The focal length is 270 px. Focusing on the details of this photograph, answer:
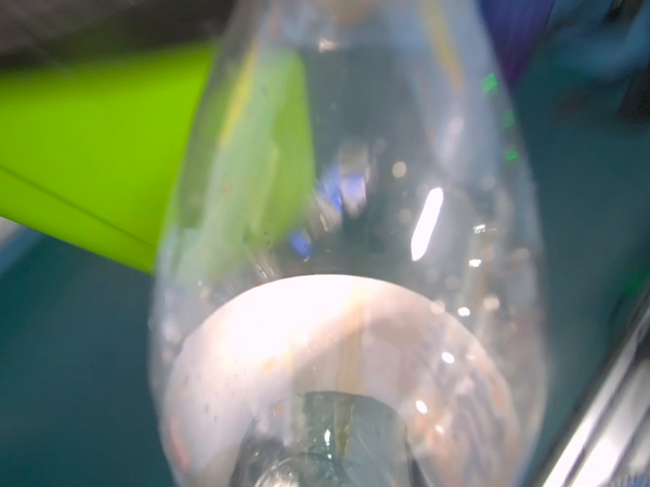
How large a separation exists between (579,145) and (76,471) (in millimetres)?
769

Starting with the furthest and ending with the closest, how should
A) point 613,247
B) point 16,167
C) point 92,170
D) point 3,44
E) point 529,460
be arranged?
1. point 613,247
2. point 529,460
3. point 92,170
4. point 16,167
5. point 3,44

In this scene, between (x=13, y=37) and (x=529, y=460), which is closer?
(x=13, y=37)

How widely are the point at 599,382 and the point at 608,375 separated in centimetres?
1.2

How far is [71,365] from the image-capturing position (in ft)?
1.143

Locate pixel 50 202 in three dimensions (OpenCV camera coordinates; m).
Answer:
(-0.183, -0.025, 0.179)

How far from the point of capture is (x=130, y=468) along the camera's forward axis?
0.973ft

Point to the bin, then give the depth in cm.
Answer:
(61,139), 16.0 cm

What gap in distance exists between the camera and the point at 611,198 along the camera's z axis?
0.371 metres

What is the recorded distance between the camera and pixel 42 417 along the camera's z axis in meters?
0.327

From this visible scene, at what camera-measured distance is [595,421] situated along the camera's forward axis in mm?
280

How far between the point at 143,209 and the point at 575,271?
47.6 cm

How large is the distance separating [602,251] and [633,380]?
13.9cm

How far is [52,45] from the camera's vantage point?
0.129 meters

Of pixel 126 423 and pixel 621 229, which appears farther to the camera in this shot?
pixel 621 229

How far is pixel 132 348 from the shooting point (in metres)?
0.350

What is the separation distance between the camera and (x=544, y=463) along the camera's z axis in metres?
0.270

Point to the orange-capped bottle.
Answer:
(356, 211)

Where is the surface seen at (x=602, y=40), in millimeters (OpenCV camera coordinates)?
(214, -146, 231)
